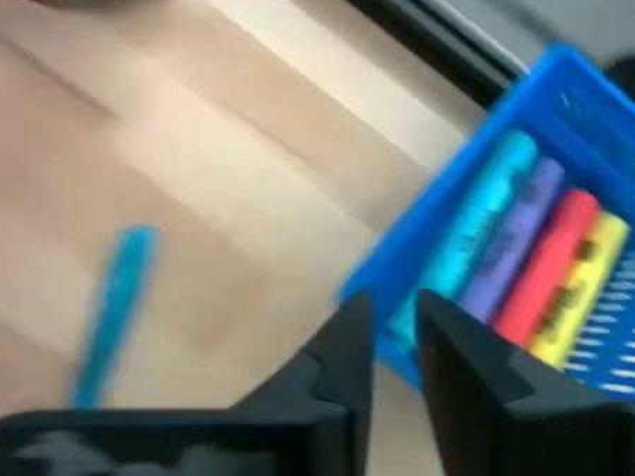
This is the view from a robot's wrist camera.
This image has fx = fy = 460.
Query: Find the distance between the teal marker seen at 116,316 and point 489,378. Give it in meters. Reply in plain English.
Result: The distance is about 0.162m.
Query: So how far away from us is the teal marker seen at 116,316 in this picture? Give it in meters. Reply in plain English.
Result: Close to 0.188m.
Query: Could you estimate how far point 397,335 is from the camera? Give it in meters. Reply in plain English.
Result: Maybe 0.169m.
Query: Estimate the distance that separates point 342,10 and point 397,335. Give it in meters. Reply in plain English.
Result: approx 0.178m
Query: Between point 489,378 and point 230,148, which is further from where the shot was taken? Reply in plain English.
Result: Point 230,148 is the farther one.
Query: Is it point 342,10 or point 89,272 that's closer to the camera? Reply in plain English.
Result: Point 89,272 is nearer.
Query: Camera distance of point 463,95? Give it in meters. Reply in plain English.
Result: I'd say 0.249m.
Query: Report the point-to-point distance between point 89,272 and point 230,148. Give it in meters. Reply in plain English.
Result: It's about 0.081m.
